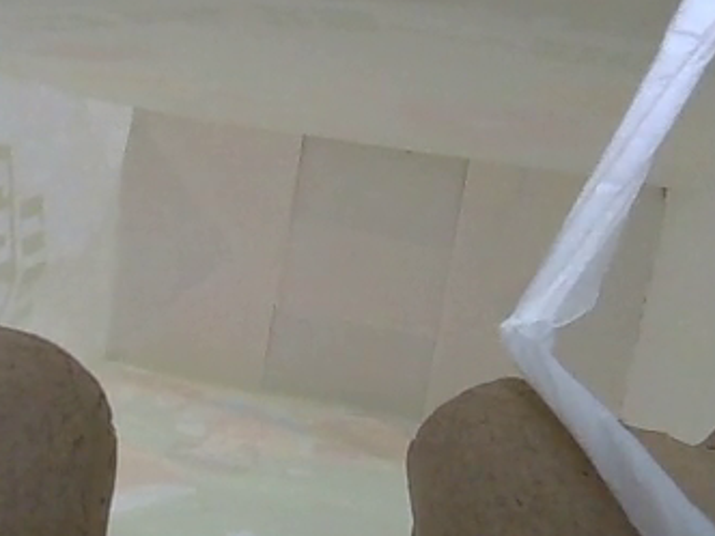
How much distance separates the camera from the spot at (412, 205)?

433 mm

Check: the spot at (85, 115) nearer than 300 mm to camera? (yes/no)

No

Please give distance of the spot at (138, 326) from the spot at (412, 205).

168 mm

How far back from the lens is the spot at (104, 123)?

451 mm

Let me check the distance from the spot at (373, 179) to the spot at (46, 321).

194 mm

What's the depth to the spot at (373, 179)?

434 mm

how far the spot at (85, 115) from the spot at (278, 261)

131 mm

